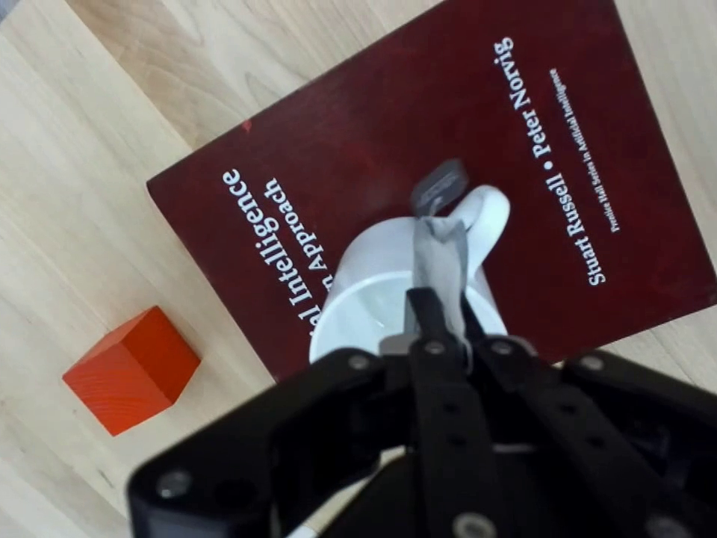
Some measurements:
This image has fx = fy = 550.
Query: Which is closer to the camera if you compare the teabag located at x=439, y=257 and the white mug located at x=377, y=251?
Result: the teabag
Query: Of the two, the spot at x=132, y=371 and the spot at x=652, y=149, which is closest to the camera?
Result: the spot at x=652, y=149
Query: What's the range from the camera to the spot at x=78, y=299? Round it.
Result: 0.36 m
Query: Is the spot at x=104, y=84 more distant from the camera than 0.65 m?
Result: no
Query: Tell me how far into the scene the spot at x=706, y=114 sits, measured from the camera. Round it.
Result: 0.29 m
